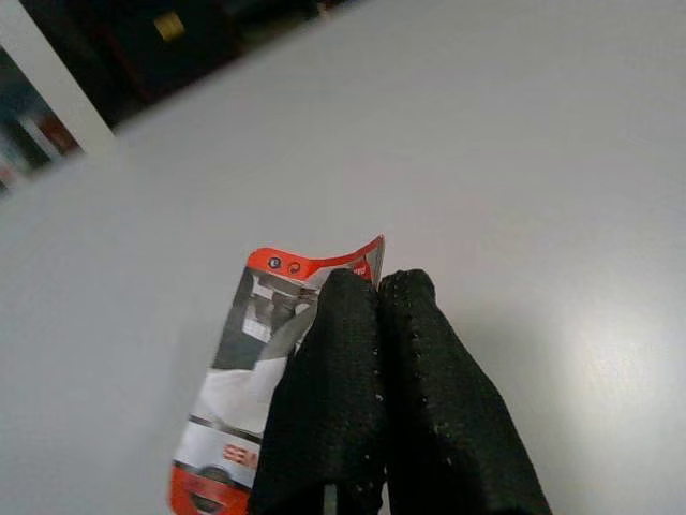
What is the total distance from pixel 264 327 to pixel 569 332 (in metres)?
0.109

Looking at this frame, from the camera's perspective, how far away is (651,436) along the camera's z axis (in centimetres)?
12.3

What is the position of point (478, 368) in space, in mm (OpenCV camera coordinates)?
(22, 18, 68)

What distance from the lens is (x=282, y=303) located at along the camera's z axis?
0.143m

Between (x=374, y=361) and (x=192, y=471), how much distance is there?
0.257ft

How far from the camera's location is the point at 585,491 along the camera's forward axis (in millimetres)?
118

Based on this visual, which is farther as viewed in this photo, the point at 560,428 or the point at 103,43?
the point at 103,43

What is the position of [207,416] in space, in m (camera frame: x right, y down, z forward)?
(-0.038, 0.047, 0.122)

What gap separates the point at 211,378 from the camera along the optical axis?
129 millimetres

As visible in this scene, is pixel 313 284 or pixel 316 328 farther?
pixel 313 284

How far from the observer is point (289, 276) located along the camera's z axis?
147mm

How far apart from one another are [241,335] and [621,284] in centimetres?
14.1

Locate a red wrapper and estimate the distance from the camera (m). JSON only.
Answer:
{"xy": [252, 370], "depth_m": 0.130}

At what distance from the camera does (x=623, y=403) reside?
0.131m

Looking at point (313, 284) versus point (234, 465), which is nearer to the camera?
point (234, 465)

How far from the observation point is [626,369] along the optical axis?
13.9 cm

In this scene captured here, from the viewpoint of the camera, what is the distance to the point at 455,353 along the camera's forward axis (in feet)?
0.222

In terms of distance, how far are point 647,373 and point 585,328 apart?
0.076 feet
